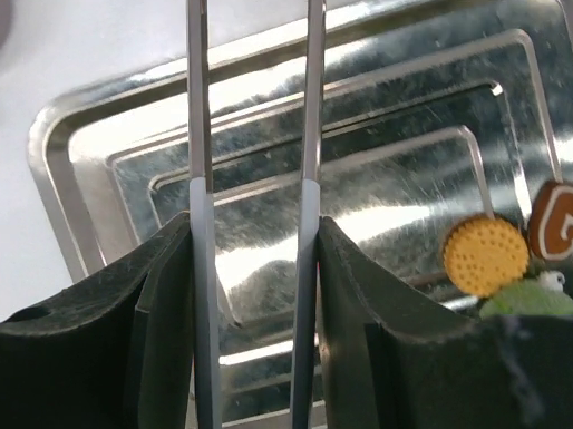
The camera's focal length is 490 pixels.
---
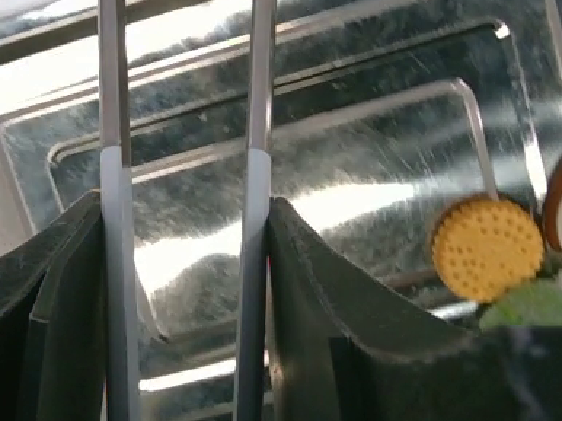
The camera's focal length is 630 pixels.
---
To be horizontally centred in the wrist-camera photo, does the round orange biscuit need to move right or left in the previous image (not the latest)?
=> Left.
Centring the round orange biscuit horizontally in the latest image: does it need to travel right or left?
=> Left.
